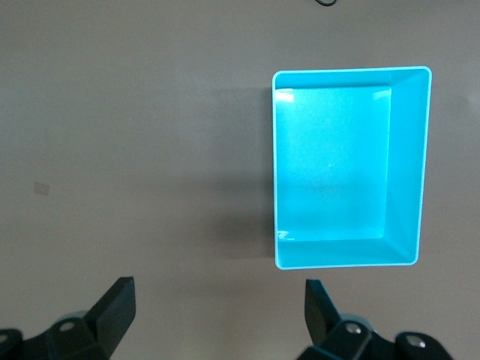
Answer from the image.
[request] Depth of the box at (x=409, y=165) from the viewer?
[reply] Close to 48.4 centimetres.
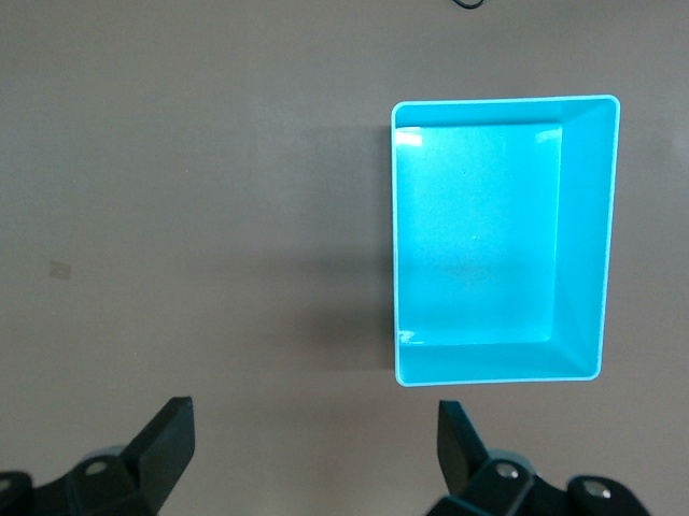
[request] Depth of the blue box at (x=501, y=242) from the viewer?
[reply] Close to 55.4 centimetres.
